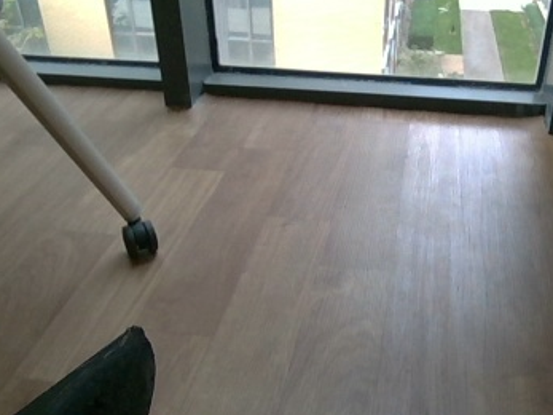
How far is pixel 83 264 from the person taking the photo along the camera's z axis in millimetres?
941

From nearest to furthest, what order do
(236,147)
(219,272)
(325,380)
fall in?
(325,380), (219,272), (236,147)

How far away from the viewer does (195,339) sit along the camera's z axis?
79.7 cm

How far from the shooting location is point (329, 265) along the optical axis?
0.906 meters

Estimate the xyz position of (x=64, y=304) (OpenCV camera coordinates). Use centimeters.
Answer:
(-27.7, 12.7, 87.1)

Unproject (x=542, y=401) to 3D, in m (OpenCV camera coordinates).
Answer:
(0.295, 0.216, 0.674)

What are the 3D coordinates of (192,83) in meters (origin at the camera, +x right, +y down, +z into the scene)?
(-0.190, -0.283, 1.495)

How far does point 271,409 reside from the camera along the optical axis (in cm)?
69.5

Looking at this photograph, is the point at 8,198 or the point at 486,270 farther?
the point at 8,198

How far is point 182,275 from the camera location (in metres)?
0.906

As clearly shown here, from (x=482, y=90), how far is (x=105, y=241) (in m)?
0.933

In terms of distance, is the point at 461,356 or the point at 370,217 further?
the point at 370,217

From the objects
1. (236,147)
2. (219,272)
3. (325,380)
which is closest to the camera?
(325,380)

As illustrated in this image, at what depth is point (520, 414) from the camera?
66.2cm

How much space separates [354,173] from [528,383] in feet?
1.748

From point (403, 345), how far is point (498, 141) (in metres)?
0.617

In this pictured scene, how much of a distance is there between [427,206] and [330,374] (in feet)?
1.310

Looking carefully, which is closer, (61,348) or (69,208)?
(61,348)

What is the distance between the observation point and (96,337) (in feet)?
2.656

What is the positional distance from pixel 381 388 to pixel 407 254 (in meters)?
0.260

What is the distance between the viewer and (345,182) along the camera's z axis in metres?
1.108

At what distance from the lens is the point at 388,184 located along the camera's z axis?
109.5 centimetres

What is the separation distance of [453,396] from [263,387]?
0.701ft
